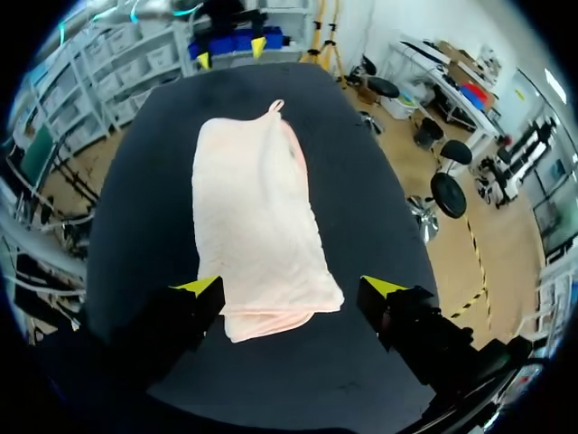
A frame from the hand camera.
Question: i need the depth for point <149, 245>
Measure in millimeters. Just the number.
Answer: 253

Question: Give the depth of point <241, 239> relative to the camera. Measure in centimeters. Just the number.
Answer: 22.2

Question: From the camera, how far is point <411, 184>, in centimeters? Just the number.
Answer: 132.9

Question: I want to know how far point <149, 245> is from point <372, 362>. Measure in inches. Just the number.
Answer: 15.6

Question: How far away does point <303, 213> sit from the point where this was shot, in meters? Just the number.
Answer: 0.242

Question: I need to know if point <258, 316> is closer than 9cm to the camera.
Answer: Nope.

